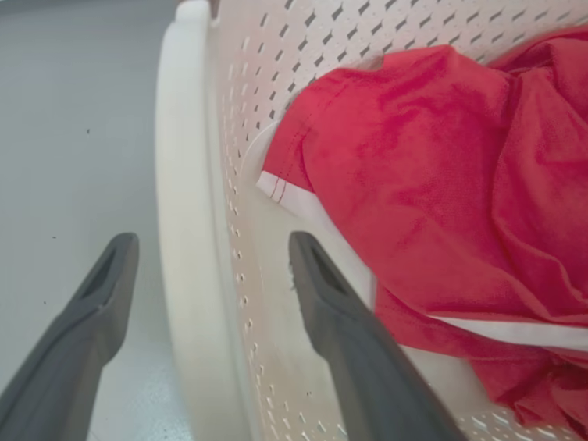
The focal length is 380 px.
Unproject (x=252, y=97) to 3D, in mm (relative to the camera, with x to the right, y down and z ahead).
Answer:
(-20, -60, 182)

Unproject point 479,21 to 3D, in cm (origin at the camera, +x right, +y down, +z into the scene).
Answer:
(9.0, -9.8, 19.7)

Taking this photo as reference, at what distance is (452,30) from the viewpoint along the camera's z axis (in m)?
0.20

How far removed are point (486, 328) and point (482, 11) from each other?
0.495 feet

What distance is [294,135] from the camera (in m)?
0.22

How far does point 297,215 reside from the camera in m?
0.23

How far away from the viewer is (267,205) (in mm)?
224

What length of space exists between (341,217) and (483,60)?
11.6 cm

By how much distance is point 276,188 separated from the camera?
22.4 cm

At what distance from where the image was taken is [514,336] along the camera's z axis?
199mm

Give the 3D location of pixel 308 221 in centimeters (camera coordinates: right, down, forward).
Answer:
(0.8, 0.0, 22.7)

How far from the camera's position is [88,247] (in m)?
0.21

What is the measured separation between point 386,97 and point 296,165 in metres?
0.06

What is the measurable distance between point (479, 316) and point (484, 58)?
5.35 inches

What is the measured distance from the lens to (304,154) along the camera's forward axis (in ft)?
0.71

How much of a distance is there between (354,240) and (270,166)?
0.06 metres

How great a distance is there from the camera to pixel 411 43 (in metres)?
0.20
